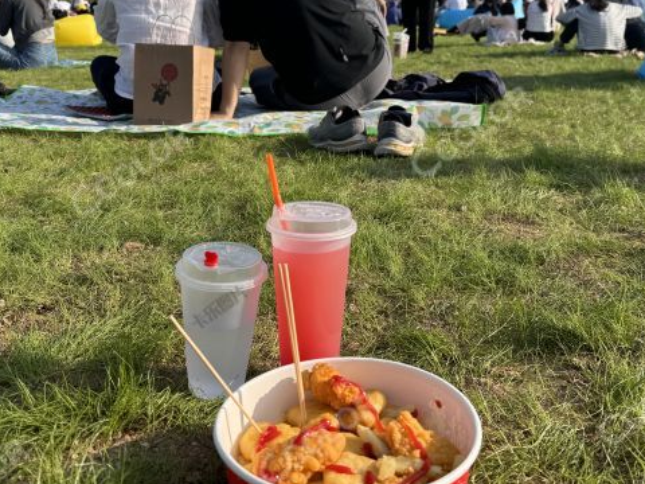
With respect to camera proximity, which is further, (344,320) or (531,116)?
(531,116)

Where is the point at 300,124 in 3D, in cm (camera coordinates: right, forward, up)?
(-13, 364, 68)

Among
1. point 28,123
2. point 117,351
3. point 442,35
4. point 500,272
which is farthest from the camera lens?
point 442,35

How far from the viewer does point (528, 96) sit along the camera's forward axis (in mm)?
4654

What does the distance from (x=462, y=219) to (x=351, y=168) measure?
752 millimetres

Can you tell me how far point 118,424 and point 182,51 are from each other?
267cm

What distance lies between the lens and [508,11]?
509 inches

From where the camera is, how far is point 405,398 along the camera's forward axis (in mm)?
1161

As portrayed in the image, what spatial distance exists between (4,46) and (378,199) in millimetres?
6278

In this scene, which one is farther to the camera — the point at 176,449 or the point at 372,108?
the point at 372,108

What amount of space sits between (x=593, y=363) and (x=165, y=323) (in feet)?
3.23

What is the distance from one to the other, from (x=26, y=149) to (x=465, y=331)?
2584mm

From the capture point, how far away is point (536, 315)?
155 centimetres

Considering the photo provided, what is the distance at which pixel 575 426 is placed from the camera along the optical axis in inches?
47.4

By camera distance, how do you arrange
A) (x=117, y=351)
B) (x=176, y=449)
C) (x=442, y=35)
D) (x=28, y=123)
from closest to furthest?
(x=176, y=449), (x=117, y=351), (x=28, y=123), (x=442, y=35)

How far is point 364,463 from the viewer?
0.98 m

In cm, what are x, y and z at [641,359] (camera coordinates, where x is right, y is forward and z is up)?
(70, 139, -25)

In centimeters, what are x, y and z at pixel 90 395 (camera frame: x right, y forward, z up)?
(-45, 127, -29)

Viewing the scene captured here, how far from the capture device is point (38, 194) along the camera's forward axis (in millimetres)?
2517

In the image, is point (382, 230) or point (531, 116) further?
point (531, 116)

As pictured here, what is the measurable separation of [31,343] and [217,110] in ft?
8.87

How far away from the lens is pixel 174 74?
3546 mm

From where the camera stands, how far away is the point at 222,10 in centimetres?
326
